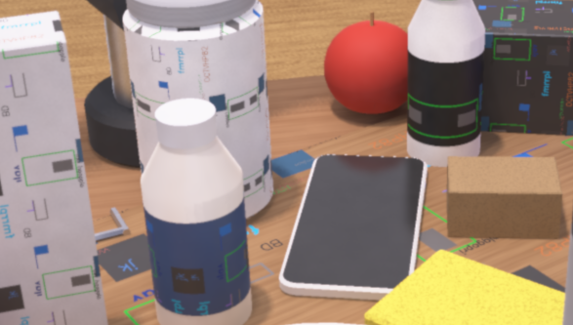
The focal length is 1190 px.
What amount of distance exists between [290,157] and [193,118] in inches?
8.68

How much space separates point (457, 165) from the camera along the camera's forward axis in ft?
2.35

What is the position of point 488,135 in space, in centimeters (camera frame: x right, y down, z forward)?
(13.8, -1.9, 81.5)

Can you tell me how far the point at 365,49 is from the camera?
2.669 feet

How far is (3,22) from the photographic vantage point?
0.55m

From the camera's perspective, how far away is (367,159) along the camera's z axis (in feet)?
2.54

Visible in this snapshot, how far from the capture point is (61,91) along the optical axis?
0.54 m

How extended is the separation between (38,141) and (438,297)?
207mm

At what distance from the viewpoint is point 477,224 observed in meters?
0.70

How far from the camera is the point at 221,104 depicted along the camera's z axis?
0.68m

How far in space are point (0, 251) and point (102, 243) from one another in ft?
0.49

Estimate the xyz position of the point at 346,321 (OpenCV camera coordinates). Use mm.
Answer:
(32, 85, 635)

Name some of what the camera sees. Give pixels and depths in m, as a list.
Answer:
- bottle (445, 68): 0.745 m
- jar (204, 58): 0.663 m
- phone (355, 227): 0.702 m

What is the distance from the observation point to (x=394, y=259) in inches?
26.43

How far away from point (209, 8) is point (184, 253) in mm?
141
